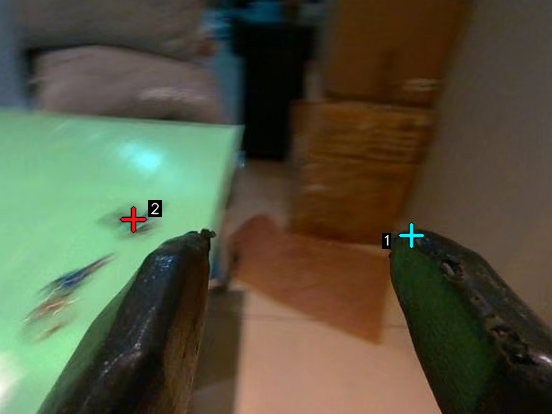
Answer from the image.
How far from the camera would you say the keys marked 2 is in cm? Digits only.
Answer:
39
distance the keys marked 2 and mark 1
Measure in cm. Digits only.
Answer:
35
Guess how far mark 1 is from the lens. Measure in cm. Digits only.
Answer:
9
